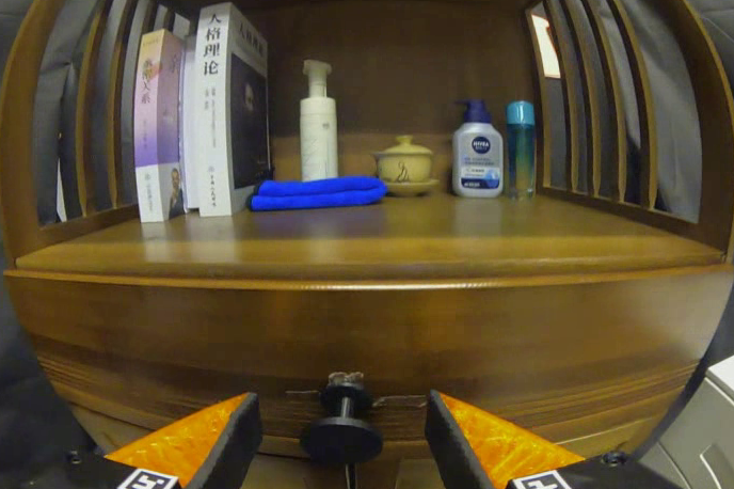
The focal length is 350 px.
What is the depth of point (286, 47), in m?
0.41
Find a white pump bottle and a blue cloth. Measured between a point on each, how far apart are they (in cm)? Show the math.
White pump bottle: pixel (318, 106), depth ≈ 35.7 cm
Blue cloth: pixel (347, 191), depth ≈ 33.8 cm
Offset across the image ≈ 12.7 cm
Depth offset = 35.7 − 33.8 = 1.9 cm
Distance = √(offset across the image² + depth offset²) = √(12.7² + 1.9²) = 12.8 cm
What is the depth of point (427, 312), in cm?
15.3
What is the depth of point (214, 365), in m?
0.17
